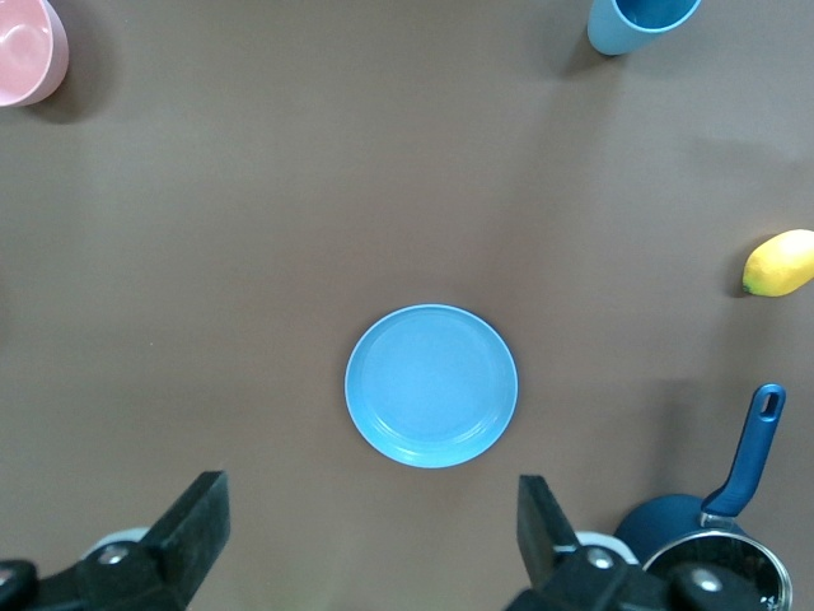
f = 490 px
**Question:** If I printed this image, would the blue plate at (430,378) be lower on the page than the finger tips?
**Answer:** No.

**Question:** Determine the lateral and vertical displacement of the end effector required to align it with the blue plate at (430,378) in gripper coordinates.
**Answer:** In the gripper's own frame, pointing the fingers straight at the blue plate at (430,378) calls for a shift of 3.9 cm to the right and 7.3 cm down.

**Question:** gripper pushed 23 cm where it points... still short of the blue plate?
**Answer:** Yes

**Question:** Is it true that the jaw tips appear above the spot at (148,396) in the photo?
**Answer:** No.

